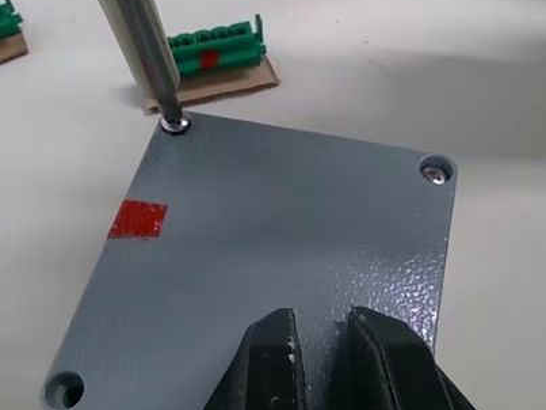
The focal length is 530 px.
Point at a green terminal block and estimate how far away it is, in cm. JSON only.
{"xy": [224, 46], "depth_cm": 20.1}
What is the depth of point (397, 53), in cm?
22.3
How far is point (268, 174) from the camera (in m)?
0.120
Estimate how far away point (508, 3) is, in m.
0.237
